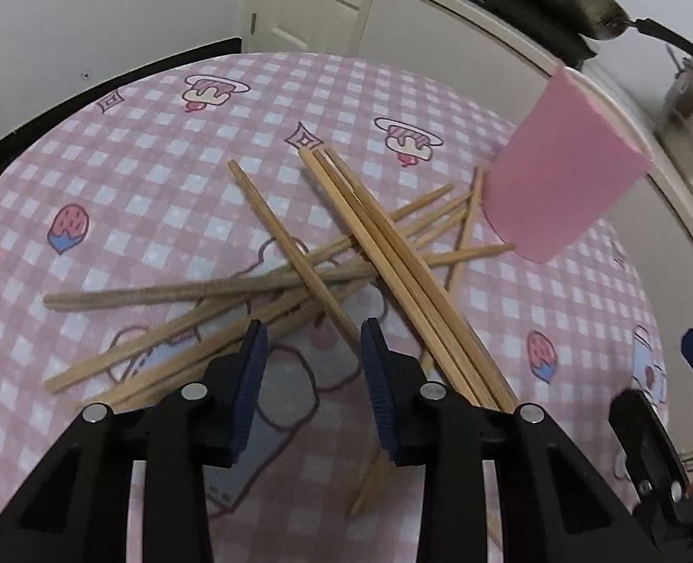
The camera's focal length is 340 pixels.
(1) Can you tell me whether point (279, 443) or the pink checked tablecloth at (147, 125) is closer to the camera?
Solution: It's point (279, 443).
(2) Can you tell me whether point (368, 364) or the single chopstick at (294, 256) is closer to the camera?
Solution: It's point (368, 364).
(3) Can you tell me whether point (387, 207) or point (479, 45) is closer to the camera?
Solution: It's point (387, 207).
